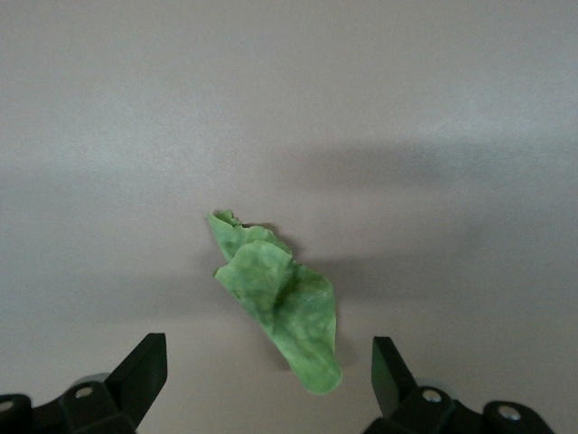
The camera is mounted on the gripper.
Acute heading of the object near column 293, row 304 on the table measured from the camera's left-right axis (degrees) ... 53°
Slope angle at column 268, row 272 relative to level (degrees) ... 24°
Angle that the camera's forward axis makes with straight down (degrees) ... 9°
